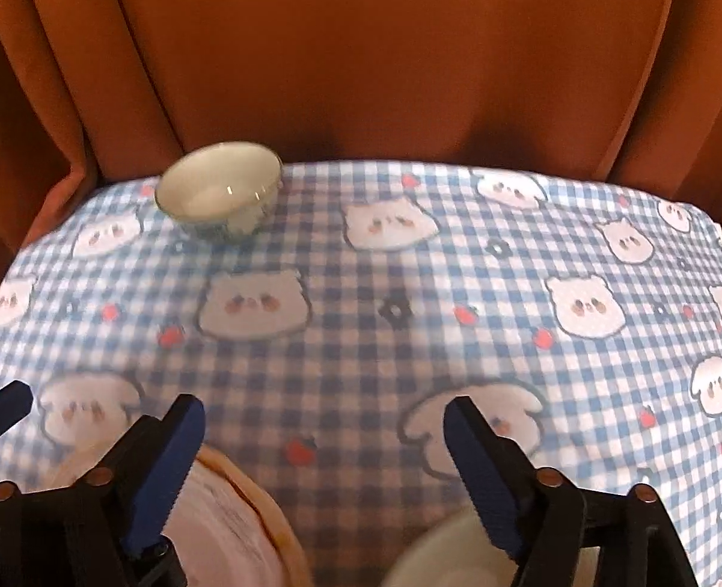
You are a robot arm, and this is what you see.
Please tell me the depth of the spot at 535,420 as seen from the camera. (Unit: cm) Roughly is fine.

26 centimeters

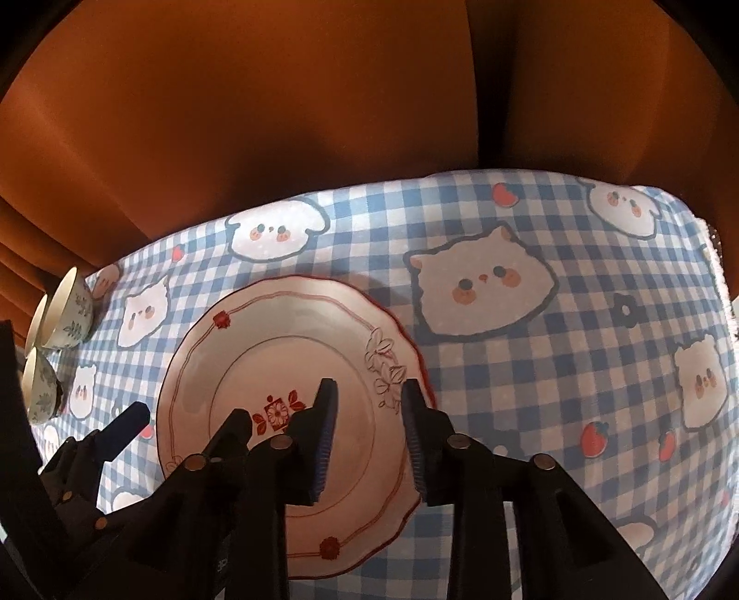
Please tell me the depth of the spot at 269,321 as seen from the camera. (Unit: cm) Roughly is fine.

17 centimeters

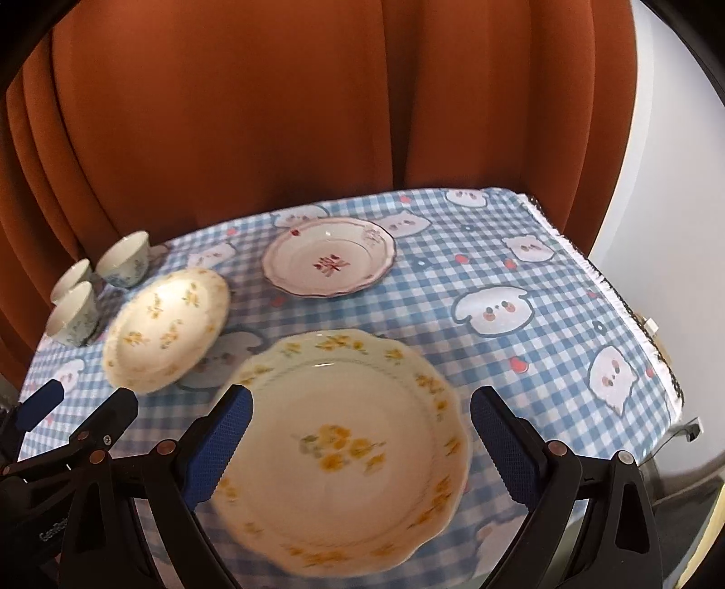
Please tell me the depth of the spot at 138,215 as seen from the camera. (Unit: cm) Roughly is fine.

42 centimeters

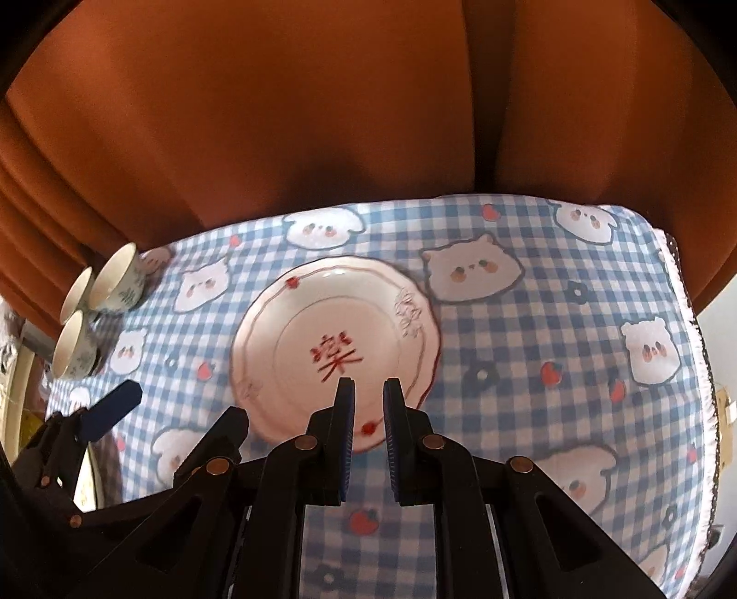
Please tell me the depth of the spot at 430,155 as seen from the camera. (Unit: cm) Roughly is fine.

27 centimeters

